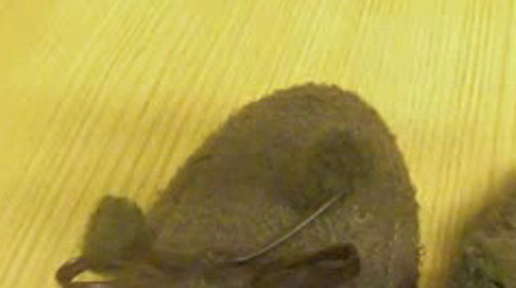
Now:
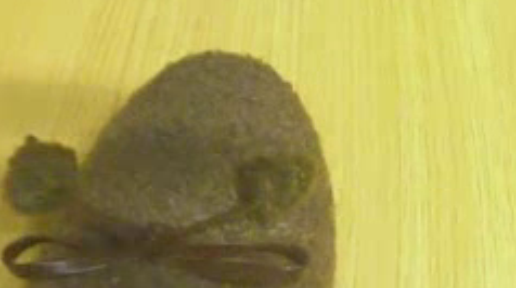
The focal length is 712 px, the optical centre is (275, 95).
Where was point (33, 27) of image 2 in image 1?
[391, 87]
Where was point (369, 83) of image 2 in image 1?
out of view
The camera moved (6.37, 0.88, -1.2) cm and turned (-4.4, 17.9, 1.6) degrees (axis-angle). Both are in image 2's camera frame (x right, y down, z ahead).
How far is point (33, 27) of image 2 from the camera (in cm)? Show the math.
In image 1: (391, 87)
Lens distortion: too large to triangulate
Estimated depth: about 30.6 cm
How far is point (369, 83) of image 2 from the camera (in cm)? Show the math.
In image 1: out of view, so can't triangulate
Estimated depth: about 31.9 cm
